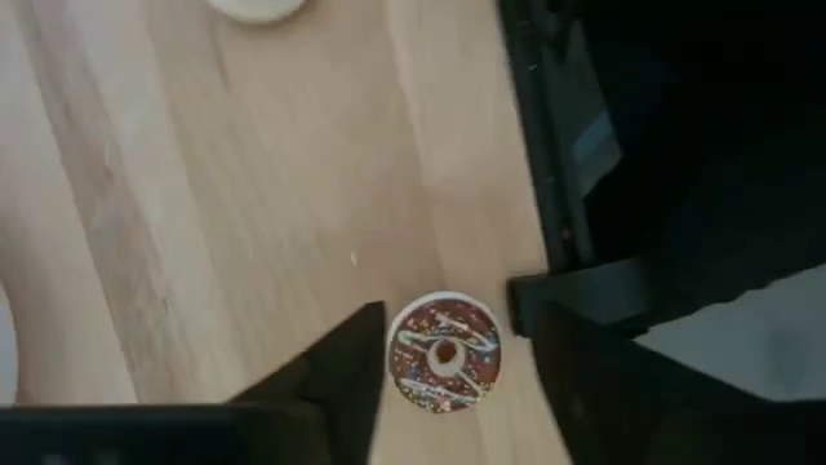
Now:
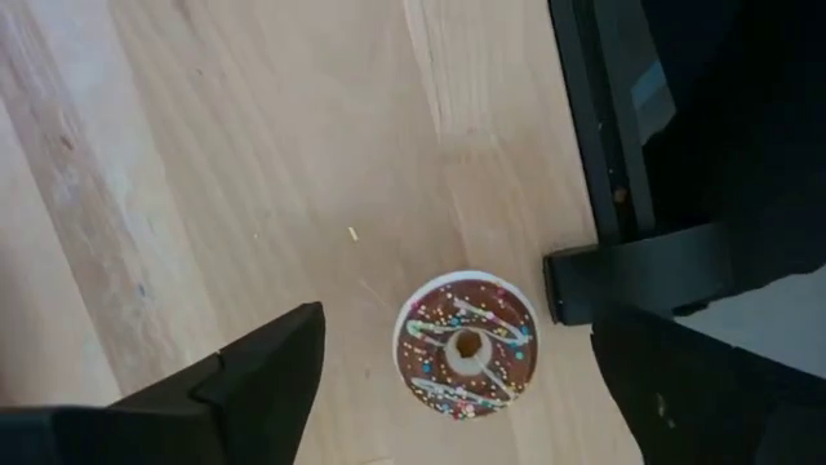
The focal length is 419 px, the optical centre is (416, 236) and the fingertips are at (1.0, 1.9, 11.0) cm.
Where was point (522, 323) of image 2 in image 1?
[489, 334]
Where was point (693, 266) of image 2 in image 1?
[621, 291]
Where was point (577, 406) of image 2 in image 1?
[532, 403]
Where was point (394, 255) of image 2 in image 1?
[386, 275]
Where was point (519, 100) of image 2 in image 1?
[489, 156]
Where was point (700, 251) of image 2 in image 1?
[626, 279]
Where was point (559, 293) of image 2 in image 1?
[519, 311]
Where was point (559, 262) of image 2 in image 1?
[519, 286]
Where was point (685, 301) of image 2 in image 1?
[616, 319]
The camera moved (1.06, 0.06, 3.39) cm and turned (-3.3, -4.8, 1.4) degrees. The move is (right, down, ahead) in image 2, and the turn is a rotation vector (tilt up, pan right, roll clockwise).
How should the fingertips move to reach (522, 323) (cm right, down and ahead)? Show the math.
In image 1: (489, 334)
Lens distortion: small
Without the rotation = (489, 334) rotated by (3.3, 4.8, -1.4) degrees = (527, 308)
Shift in y = 308 − 323 = -15 px
Pixels from centre = 308 − 236 = 72 px
Depth = (focal length × move down − pixels from centre × move ahead) ÷ shift = (419 × 0.06 − 72 × 3.39) ÷ (-15) = (25.14 − 244.08) ÷ (-15) = -218.94 ÷ (-15) = 14.6 cm
Right of the camera = (x − centre x) × depth ÷ focal length = (522 − 416) × 14.6 ÷ 419 = 3.7 cm
Down from the camera = (y − centre y) × depth ÷ focal length = (323 − 236) × 14.6 ÷ 419 = 3.0 cm
Offset = (right, down, depth) − fingertips = (3.7, 3.0, 14.6) − (1.0, 1.9, 11.0) = (2.7, 1.1, 3.6) cm
If I closed now, would that point be between the fingertips? no
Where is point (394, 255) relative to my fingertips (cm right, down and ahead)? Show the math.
In image 1: (386, 275)
Lens distortion: small
Without the rotation = (386, 275) rotated by (3.3, 4.8, -1.4) degrees = (422, 251)
Shift in x = 422 − 394 = 28 px
Pixels from centre = 422 − 416 = 6 px
Depth = (focal length × move right − pixels from centre × move ahead) ÷ shift = (419 × 1.06 − 6 × 3.39) ÷ 28 = (444.14 − 20.34) ÷ 28 = 423.8 ÷ 28 = 15.1 cm
Right of the camera = (x − centre x) × depth ÷ focal length = (394 − 416) × 15.1 ÷ 419 = -0.8 cm
Down from the camera = (y − centre y) × depth ÷ focal length = (255 − 236) × 15.1 ÷ 419 = 0.7 cm
Offset = (right, down, depth) − fingertips = (-0.8, 0.7, 15.1) − (1.0, 1.9, 11.0) = (-1.8, -1.2, 4.1) cm
If I closed now, would that point be between the fingertips? no
